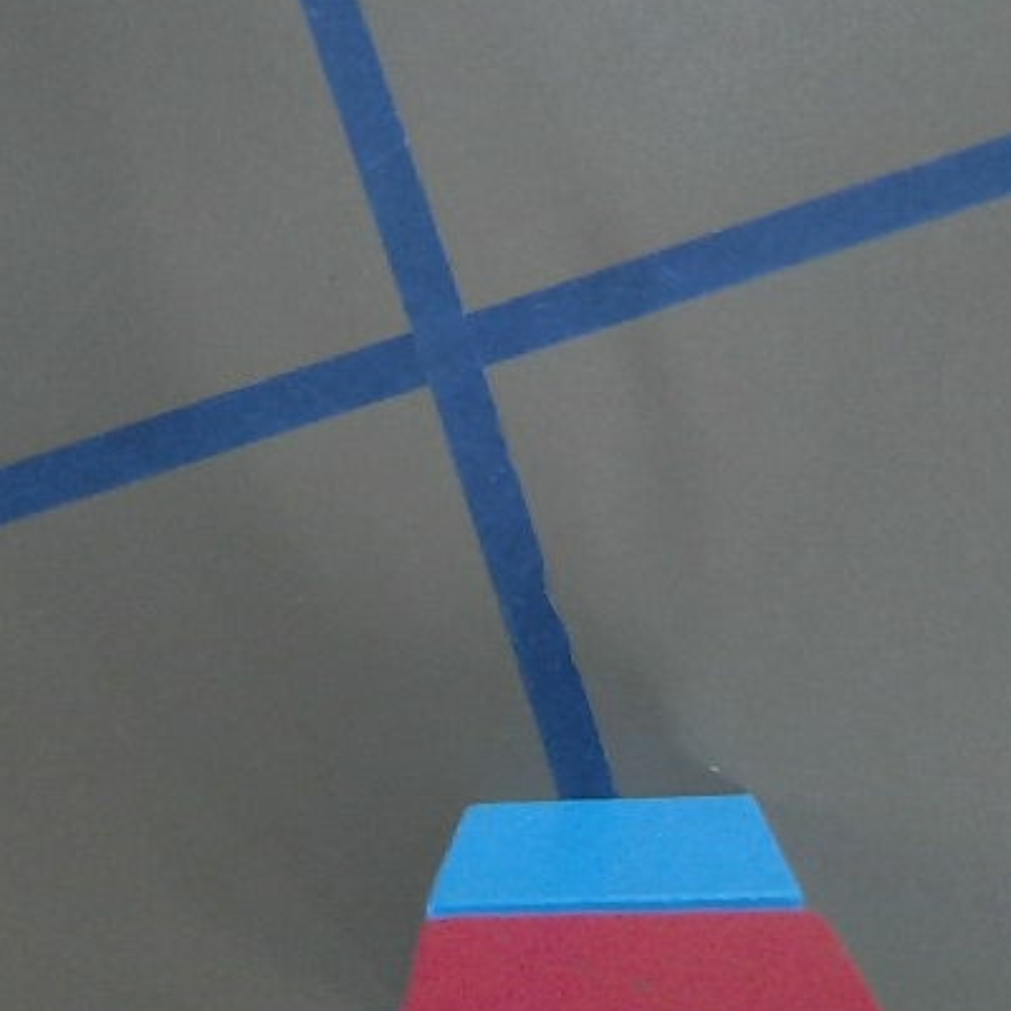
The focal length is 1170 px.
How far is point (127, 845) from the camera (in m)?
0.209
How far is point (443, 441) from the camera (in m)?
0.209
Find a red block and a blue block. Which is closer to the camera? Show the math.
Red block: pixel (567, 974), depth ~ 13.7 cm
Blue block: pixel (577, 855), depth ~ 17.6 cm
Compare the depths: 13.7 < 17.6
Answer: red block
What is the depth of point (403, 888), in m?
0.207
